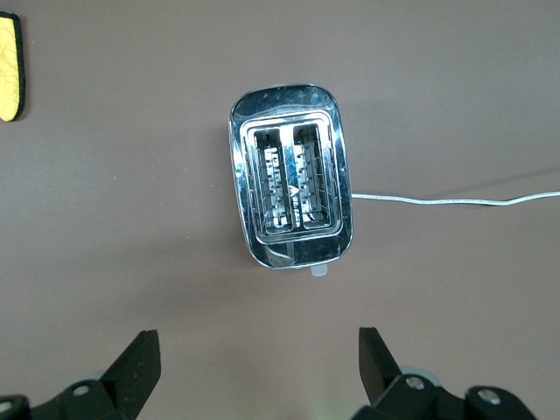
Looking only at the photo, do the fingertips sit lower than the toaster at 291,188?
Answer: Yes.
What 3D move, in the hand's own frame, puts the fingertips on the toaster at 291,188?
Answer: 0.027 m to the right / 0.056 m up / 0.301 m forward.
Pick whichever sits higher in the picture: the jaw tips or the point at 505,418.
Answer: The jaw tips.
